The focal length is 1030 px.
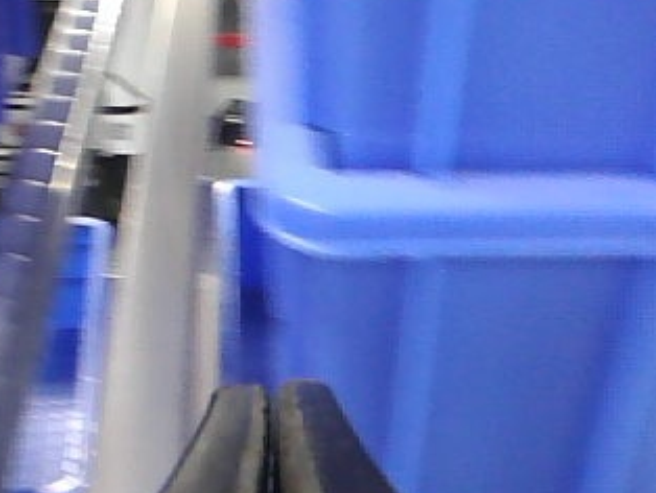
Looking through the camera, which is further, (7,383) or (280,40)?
(7,383)

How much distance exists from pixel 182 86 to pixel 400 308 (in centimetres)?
40.8

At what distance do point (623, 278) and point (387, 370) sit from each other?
7.6 cm

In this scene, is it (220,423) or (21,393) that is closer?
(220,423)

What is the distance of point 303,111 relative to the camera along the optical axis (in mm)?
316

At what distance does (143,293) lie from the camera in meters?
0.486

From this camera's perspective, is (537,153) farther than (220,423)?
Yes

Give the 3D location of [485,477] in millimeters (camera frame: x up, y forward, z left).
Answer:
(-79, 360, -53)

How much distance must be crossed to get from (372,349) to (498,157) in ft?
0.235

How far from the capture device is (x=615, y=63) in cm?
28.1

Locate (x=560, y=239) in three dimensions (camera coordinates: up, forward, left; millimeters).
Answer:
(2, 290, -64)

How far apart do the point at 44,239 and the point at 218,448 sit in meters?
0.462

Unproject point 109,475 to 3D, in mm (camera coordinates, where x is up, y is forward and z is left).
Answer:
(-90, 407, 86)

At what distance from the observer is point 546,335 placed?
323 mm

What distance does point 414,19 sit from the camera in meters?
0.274

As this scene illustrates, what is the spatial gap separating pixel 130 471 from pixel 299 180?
6.86 inches

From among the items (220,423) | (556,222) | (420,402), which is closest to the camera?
(220,423)

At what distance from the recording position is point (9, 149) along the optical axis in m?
0.645

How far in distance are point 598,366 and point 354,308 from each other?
8.2 cm

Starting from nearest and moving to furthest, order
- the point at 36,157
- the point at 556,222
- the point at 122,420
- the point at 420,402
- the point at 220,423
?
the point at 220,423
the point at 556,222
the point at 420,402
the point at 122,420
the point at 36,157

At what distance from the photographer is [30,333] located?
47.0cm

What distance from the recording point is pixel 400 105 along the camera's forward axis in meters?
0.288

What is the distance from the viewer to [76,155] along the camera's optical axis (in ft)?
1.972
